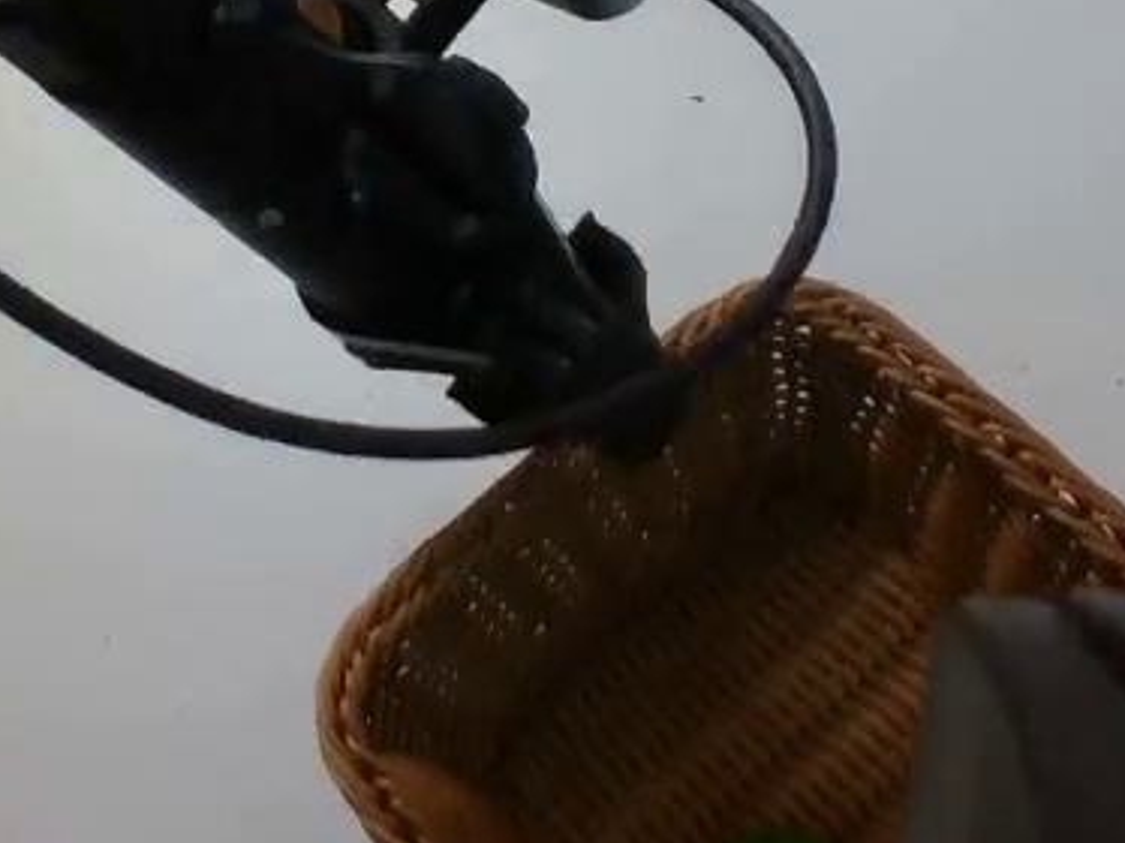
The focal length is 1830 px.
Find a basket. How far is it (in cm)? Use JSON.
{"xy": [645, 666], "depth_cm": 52.5}
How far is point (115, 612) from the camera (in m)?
0.58
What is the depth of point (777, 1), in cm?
63.1
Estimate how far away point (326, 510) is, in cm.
57.8
